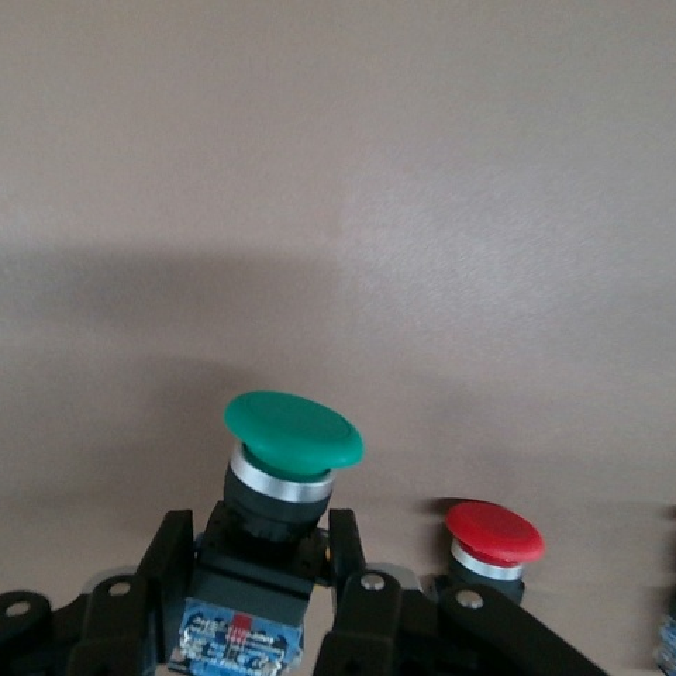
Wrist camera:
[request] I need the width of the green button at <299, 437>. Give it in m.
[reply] about 0.039 m
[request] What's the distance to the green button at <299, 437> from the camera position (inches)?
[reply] about 5.7 in
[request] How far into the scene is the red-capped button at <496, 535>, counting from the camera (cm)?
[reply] about 21.7 cm
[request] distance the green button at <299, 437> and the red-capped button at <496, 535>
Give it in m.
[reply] about 0.120 m
